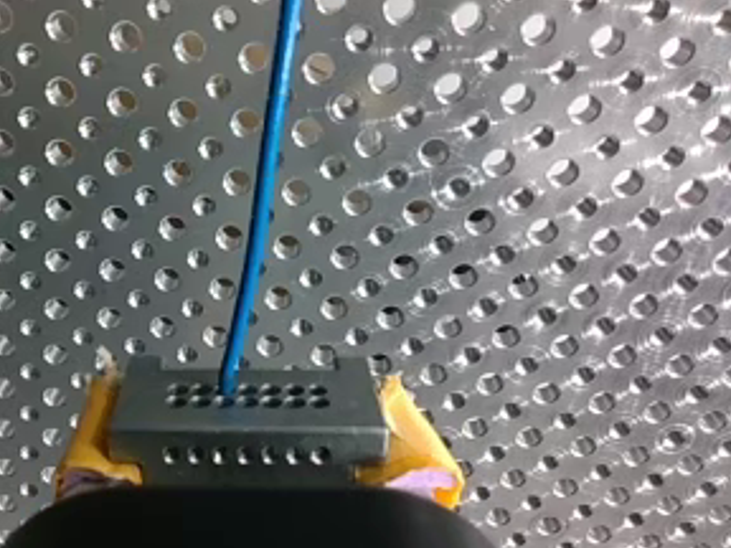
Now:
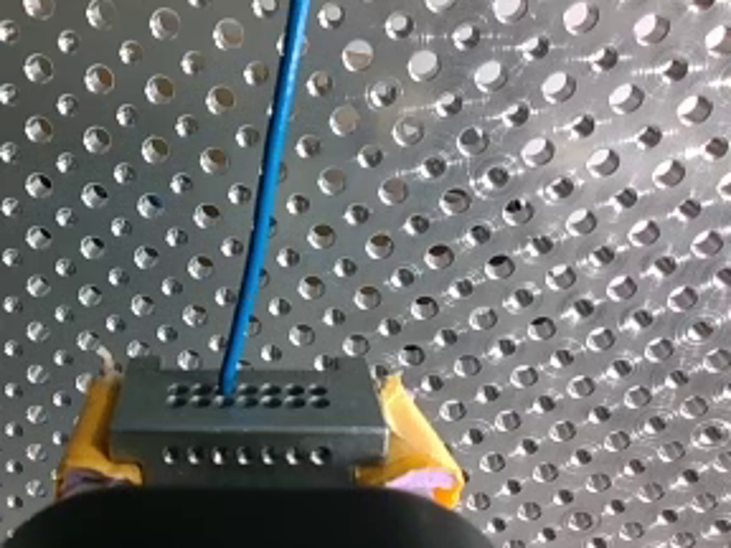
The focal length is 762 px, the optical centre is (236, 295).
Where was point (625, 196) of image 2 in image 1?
[586, 205]
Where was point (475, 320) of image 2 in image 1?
[441, 329]
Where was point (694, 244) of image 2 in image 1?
[654, 252]
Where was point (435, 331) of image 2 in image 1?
[401, 340]
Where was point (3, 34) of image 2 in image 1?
out of view
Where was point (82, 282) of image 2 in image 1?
[48, 296]
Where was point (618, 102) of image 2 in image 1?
[576, 113]
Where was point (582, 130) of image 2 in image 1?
[542, 141]
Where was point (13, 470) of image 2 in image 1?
out of view
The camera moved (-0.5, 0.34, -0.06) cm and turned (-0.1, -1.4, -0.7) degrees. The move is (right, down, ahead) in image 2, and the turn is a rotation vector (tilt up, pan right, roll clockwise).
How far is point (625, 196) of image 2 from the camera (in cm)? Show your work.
In image 1: (586, 205)
Lens distortion: small
Without the rotation = (586, 205) rotated by (0.1, 1.4, 0.7) degrees = (610, 207)
Shift in x = 610 - 625 = -15 px
Pixels from centre = 610 - 236 = 374 px
Depth = (focal length * move right - pixels from centre * move ahead) / shift = (762 * (-0.5) - 374 * (-0.06)) / (-15) = (-381 - (-22.44)) / (-15) = -358.56 / (-15) = 23.9 cm
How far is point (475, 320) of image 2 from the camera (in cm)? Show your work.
In image 1: (441, 329)
Lens distortion: small
Without the rotation = (441, 329) rotated by (0.1, 1.4, 0.7) degrees = (461, 331)
Shift in x = 461 - 475 = -14 px
Pixels from centre = 461 - 236 = 225 px
Depth = (focal length * move right - pixels from centre * move ahead) / shift = (762 * (-0.5) - 225 * (-0.06)) / (-14) = (-381 - (-13.5)) / (-14) = -367.5 / (-14) = 26.2 cm
